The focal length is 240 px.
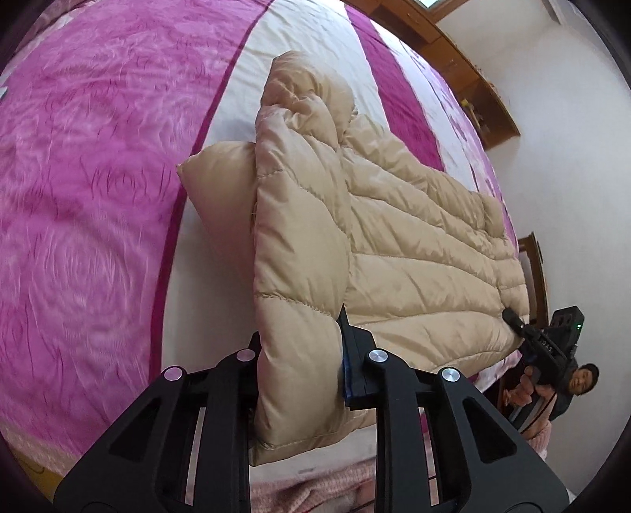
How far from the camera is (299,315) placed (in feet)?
0.261

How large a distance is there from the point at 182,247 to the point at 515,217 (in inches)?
85.34

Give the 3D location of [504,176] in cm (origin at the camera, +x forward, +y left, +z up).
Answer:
(150.6, -167.1, 64.9)

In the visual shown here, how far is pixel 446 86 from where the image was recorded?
1.080m

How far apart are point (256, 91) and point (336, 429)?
323 millimetres

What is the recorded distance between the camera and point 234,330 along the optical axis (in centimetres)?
15.6

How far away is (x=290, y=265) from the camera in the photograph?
8.4 centimetres

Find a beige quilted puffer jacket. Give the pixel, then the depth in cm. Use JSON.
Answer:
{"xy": [413, 245], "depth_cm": 17.8}

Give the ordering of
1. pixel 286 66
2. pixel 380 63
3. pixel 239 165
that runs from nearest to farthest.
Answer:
pixel 239 165 < pixel 286 66 < pixel 380 63

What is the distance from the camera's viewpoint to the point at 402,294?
15.2 centimetres

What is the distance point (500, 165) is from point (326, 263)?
234.0cm

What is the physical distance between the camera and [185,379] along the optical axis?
63mm

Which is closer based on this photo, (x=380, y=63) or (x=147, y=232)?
(x=147, y=232)

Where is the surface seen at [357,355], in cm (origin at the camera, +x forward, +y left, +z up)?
(8.1, -1.7, -3.8)

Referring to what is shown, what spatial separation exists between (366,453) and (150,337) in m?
0.223

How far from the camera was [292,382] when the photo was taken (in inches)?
2.65

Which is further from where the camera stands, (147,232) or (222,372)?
(147,232)

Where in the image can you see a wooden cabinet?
(453, 59)

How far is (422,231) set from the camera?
0.192m
